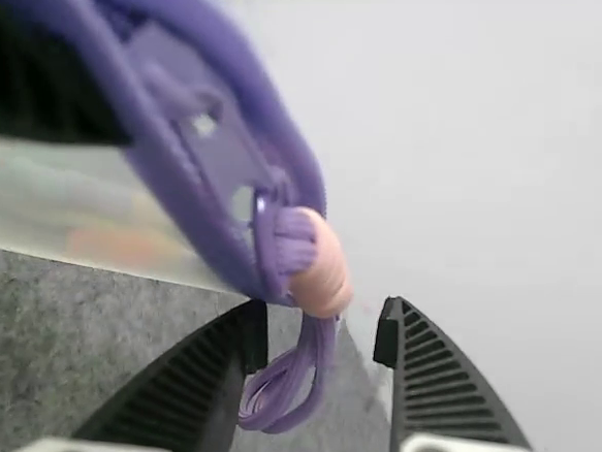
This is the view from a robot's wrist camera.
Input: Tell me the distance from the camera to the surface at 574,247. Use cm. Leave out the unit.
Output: 38.4
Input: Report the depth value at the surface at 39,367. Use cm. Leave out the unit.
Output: 23.5
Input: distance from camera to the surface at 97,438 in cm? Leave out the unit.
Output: 7.2
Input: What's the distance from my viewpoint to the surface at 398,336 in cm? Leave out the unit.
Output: 10.8
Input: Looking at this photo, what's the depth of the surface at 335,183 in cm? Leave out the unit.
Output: 48.6
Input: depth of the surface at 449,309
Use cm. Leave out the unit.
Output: 43.8
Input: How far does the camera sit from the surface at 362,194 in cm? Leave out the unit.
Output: 47.2
